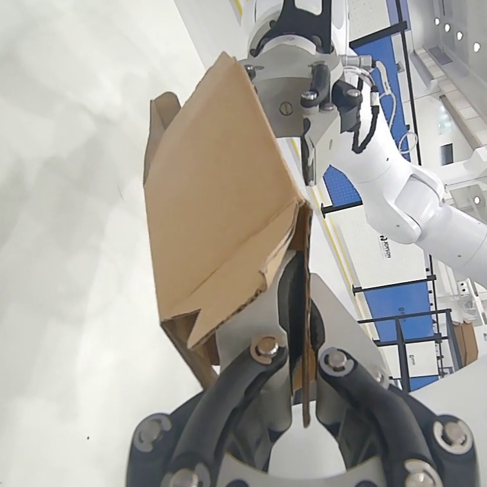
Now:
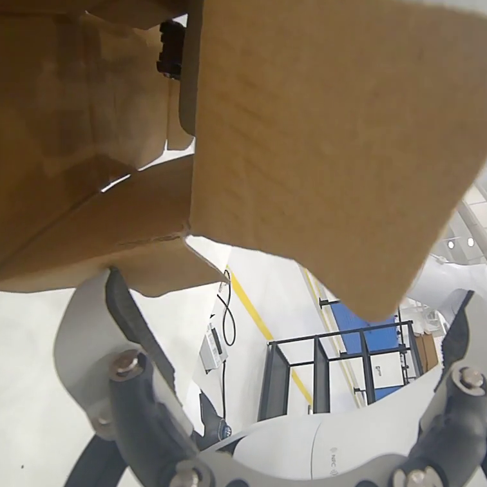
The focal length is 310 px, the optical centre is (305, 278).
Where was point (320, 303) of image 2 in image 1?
[353, 290]
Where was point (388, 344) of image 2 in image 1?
[422, 333]
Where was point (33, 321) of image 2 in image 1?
[96, 300]
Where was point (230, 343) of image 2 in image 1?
hidden
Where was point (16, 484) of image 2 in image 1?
[82, 454]
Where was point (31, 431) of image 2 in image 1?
[95, 405]
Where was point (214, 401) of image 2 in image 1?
hidden
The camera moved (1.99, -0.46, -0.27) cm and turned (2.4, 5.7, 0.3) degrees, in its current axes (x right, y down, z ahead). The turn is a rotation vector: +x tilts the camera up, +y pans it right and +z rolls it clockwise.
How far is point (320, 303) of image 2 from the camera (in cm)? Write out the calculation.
Match in image 1: (353, 290)
Lens distortion: small
Without the rotation = (353, 290) rotated by (-2.4, -5.7, -0.3) degrees = (322, 303)
Parallax in x = 322 - 320 = 2 px, too small to triangulate
Estimated depth ~ 407.8 cm
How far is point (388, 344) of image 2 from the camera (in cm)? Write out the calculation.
Match in image 1: (422, 333)
Lens distortion: small
Without the rotation = (422, 333) rotated by (-2.4, -5.7, -0.3) degrees = (389, 344)
Parallax in x = 389 - 388 = 1 px, too small to triangulate
Estimated depth ~ 324.3 cm
